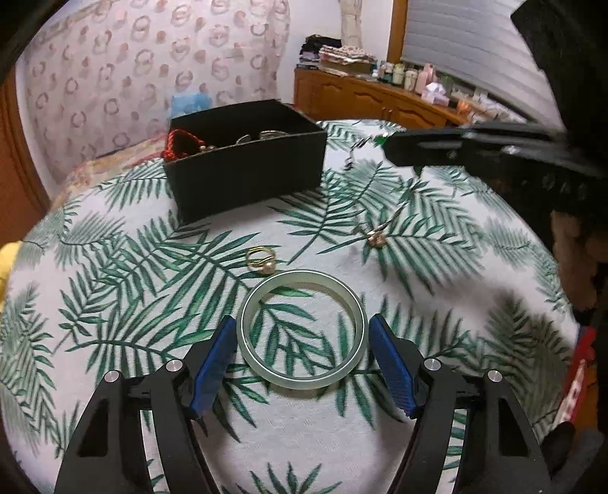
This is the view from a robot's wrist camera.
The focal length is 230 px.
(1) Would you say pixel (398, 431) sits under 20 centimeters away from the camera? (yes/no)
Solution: Yes
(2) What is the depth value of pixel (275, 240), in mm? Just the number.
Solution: 167
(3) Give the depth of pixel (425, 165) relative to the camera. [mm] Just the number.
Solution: 103
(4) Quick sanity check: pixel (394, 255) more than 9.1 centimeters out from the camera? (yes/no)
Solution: Yes
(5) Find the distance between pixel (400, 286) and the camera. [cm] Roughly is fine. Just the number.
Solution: 15
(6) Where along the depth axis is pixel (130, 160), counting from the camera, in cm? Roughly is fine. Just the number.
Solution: 85
